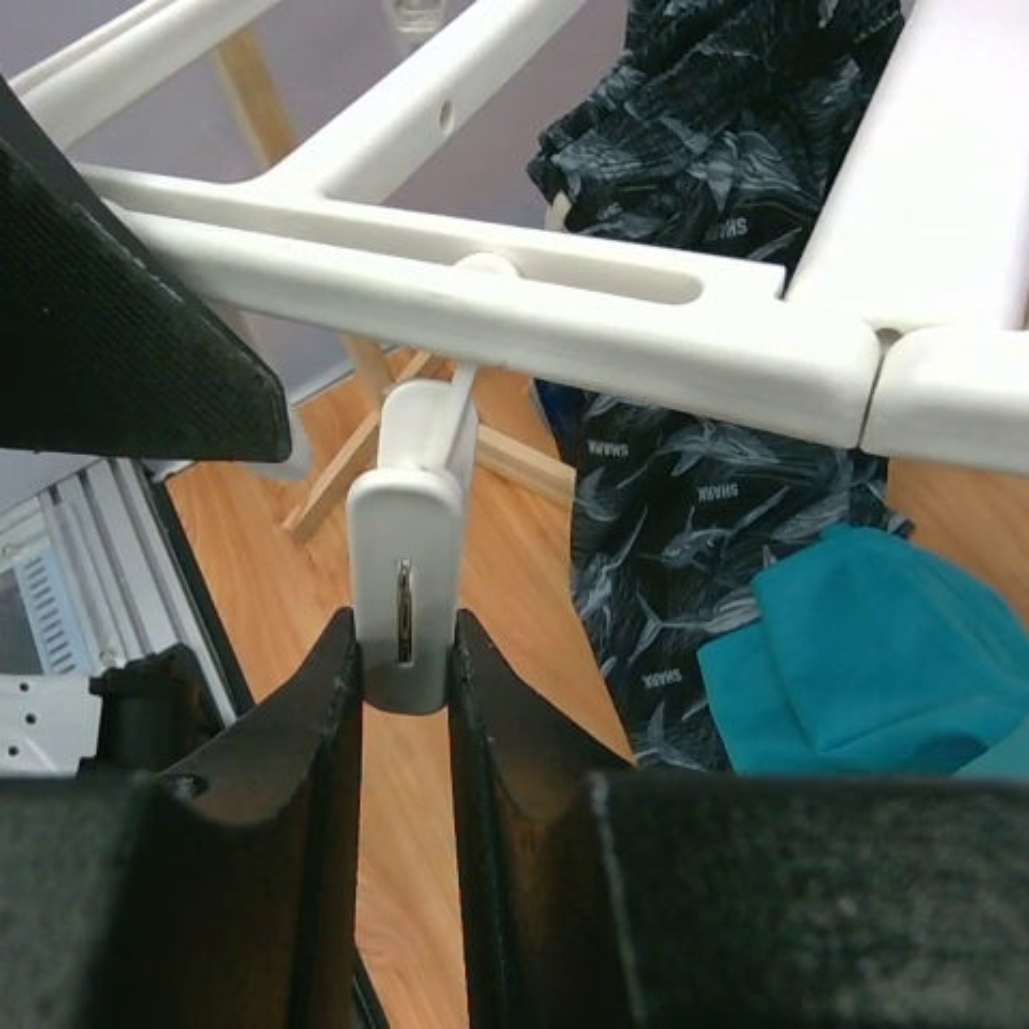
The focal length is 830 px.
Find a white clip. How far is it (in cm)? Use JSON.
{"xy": [408, 504], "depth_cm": 11.2}
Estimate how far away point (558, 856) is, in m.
0.046
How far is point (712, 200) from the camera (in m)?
0.383
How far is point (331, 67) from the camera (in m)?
0.571
